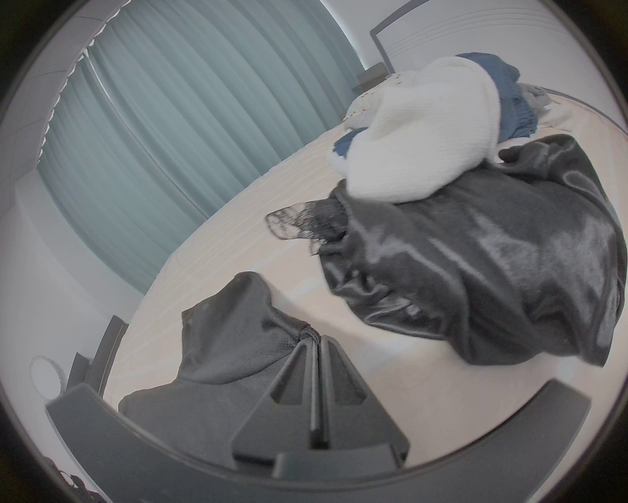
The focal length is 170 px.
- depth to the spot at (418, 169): 82 mm
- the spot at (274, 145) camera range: 1111 mm
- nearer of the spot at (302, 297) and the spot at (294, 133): The spot at (302, 297)
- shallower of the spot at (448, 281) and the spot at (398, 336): The spot at (448, 281)
